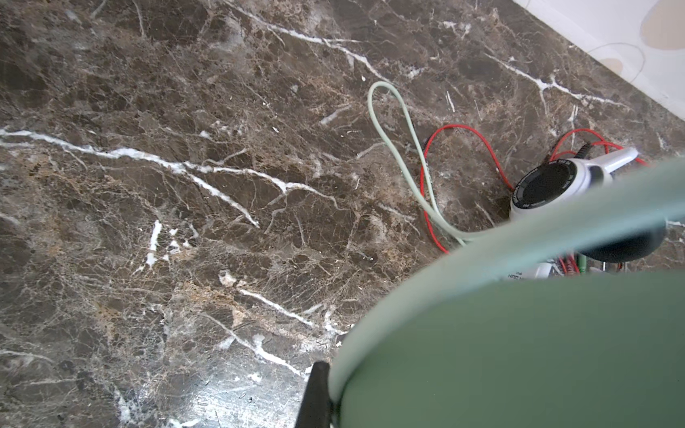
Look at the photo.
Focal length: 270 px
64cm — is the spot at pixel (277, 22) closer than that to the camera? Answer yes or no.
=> yes
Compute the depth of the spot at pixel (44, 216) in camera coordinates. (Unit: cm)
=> approximately 22.6cm
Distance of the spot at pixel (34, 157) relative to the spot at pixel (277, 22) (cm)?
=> approximately 25.8cm
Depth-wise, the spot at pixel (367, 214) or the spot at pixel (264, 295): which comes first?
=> the spot at pixel (264, 295)
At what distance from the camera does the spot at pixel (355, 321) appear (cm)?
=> approximately 28.7cm
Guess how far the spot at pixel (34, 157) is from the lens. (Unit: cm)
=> approximately 22.9cm
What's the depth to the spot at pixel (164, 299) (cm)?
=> approximately 24.2cm
